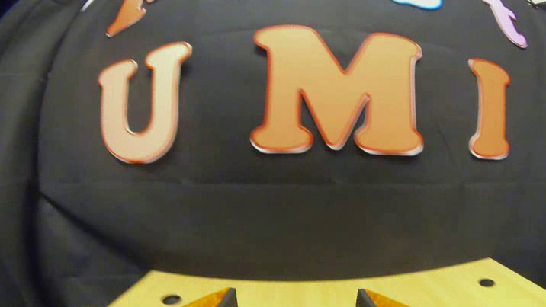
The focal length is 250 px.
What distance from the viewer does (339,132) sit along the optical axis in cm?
51.7

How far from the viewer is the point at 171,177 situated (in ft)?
1.858

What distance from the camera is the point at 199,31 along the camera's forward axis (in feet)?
1.759

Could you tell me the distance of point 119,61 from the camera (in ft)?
1.839

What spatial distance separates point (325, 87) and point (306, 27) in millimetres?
185

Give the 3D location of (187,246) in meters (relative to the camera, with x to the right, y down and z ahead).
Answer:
(-0.236, 0.274, 0.584)

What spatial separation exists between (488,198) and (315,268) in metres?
0.566

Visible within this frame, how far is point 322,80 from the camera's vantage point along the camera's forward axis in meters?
0.512

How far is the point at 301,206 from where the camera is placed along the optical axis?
0.542 meters

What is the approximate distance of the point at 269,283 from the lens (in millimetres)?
586

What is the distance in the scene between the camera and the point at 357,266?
21.59 inches

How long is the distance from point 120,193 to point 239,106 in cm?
42.2

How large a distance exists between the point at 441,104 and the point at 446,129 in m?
0.074

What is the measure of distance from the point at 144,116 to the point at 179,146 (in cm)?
13.6

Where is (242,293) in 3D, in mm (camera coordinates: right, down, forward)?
(-89, 411, 537)

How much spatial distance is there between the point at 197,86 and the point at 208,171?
23.3cm

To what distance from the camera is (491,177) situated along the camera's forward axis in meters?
0.492

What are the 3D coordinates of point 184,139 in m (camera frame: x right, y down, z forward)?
(-0.213, -0.042, 0.560)
